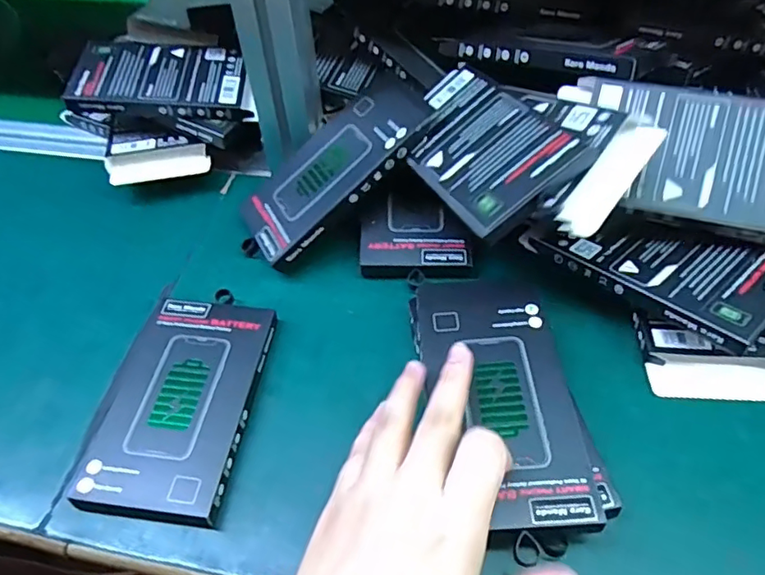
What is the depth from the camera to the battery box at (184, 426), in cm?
33.6
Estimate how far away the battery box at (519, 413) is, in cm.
31.5
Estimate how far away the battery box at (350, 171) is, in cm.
40.9
